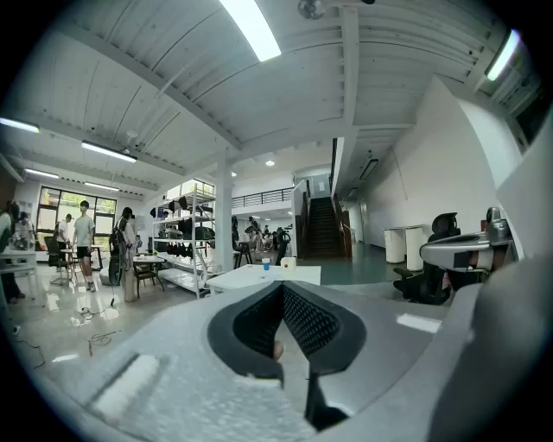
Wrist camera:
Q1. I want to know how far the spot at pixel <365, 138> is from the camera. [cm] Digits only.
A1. 212.7

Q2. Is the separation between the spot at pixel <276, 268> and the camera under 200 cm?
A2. Yes.

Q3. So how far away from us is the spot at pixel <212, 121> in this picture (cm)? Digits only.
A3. 158.9

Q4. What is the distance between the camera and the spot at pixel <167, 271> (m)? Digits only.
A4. 2.634

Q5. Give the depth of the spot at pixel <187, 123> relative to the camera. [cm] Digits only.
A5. 156.3

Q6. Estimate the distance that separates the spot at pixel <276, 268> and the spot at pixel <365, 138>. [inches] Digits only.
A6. 114.3

